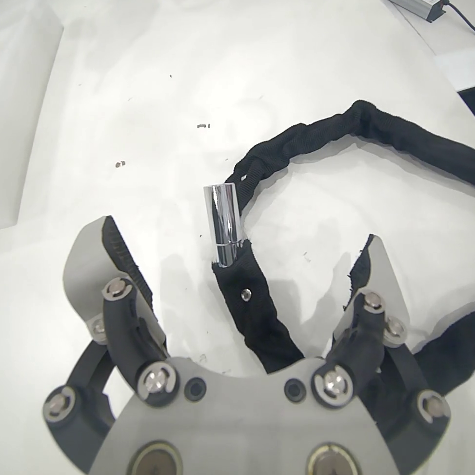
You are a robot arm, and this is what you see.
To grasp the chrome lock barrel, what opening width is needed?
0.017 meters

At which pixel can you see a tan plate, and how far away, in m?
I can't see the tan plate here.

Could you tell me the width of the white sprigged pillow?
I can't answer that: there isn't a white sprigged pillow in the photo.

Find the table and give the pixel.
(290,61)

